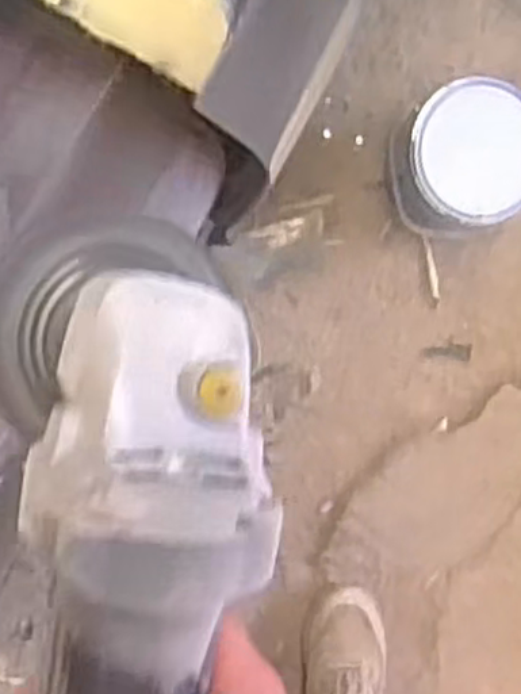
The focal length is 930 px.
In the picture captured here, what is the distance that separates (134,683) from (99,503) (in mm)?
60

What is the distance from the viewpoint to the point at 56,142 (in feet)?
1.032

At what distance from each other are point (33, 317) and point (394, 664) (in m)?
1.026

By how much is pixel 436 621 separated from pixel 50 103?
3.475ft

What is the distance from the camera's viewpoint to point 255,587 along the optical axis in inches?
10.93

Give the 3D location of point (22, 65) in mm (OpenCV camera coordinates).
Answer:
(-68, -79, 293)

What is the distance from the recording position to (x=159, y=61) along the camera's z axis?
29.9cm

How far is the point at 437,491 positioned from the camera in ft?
4.040

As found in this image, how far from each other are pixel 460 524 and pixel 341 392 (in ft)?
0.792

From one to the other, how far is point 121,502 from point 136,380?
38 mm

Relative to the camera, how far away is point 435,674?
3.970ft

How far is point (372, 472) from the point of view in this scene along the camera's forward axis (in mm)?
1229

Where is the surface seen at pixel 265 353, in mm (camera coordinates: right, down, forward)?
(9, 13, 1213)

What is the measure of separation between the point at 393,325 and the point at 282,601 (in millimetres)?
398

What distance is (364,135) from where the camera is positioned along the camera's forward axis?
3.966 feet

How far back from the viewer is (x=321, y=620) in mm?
1171

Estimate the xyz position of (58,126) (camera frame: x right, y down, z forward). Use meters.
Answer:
(-0.062, -0.067, 0.312)

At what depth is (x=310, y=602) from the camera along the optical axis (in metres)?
1.218
